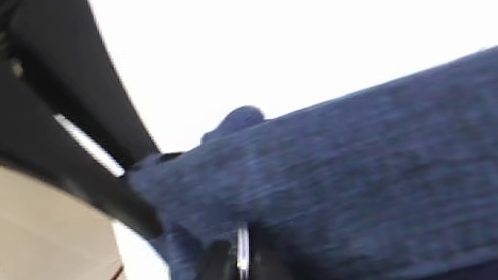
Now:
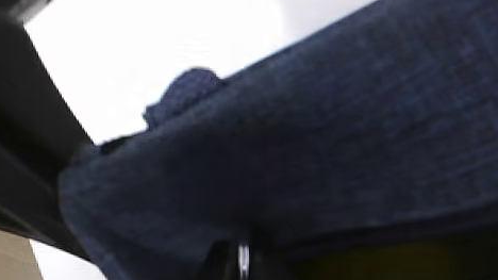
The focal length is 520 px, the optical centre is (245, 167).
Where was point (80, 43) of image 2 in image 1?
[171, 48]
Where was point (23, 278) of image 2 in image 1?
[71, 267]
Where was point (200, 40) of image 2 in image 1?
[285, 54]
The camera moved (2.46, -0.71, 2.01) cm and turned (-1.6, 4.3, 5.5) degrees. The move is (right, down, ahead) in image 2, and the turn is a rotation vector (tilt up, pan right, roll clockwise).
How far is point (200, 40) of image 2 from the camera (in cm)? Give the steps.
In image 1: (285, 54)
Lens distortion: small
With the camera's turn undone = (285, 54) rotated by (1.6, -4.3, -5.5) degrees = (234, 38)
Shift in x = 234 - 200 = 34 px
Pixels from centre = 234 - 245 = -11 px
Depth = (focal length · move right - pixels from centre · move ahead) / shift = (520 · 2.46 - (-11) · 2.01) / 34 = (1279.2 - (-22.11)) / 34 = 1301.31 / 34 = 38.3 cm
